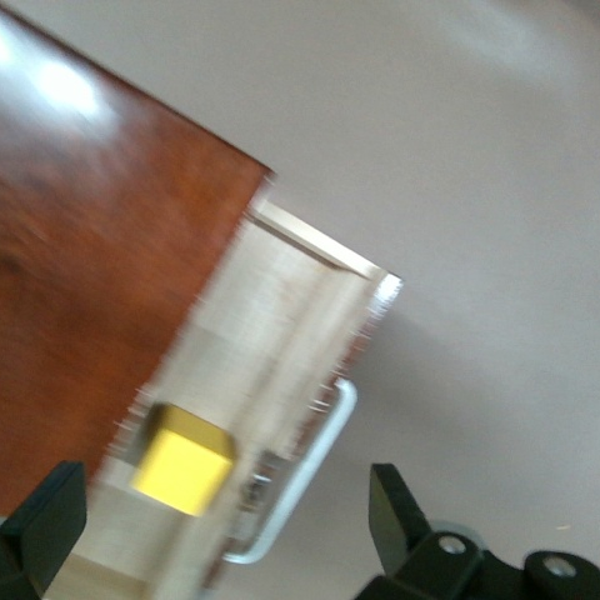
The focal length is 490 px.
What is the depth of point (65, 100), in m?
0.251
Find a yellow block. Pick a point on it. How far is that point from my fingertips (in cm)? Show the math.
Where the fingertips would meet: pixel (227, 488), depth ≈ 16.4 cm
Yellow block: pixel (185, 465), depth ≈ 33.2 cm
Forward = object depth - fingertip depth = 33.2 - 16.4 = 16.8 cm
Right of the fingertips ≈ -3.9 cm
Down from the fingertips ≈ 4.8 cm
Straight-line distance = sqrt(forward^2 + right^2 + down^2) = sqrt(16.8^2 + (-3.9)^2 + 4.8^2) = 17.9 cm
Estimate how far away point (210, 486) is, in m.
0.338
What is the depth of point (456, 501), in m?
0.547
